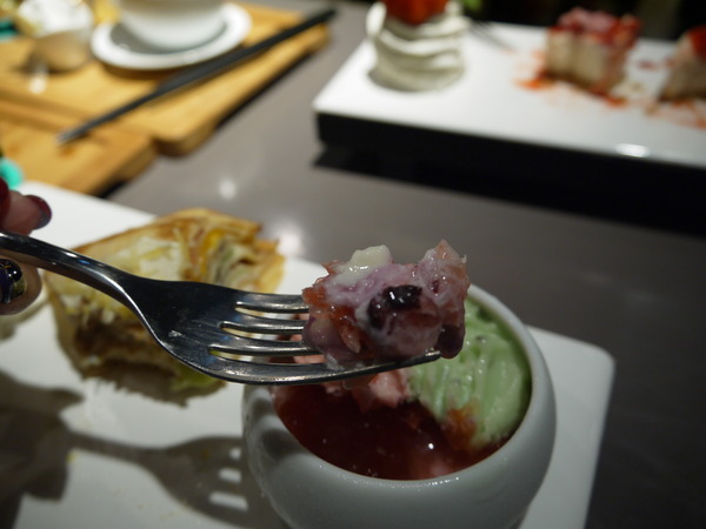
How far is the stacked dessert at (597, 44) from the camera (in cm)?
39.9
